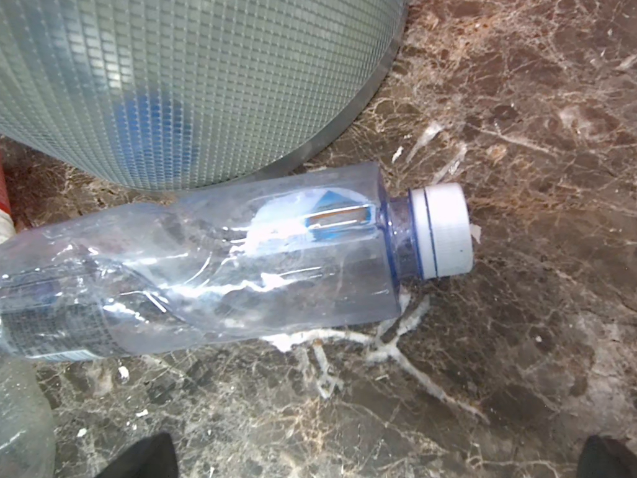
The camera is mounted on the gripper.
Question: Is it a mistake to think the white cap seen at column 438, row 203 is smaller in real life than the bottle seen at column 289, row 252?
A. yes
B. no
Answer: B. no

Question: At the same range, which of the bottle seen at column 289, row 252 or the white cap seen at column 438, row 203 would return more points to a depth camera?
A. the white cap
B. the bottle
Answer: B. the bottle

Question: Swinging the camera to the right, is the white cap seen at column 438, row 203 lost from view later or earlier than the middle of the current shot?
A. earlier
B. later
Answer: B. later

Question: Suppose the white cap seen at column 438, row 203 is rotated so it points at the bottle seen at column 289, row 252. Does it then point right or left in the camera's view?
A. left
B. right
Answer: A. left

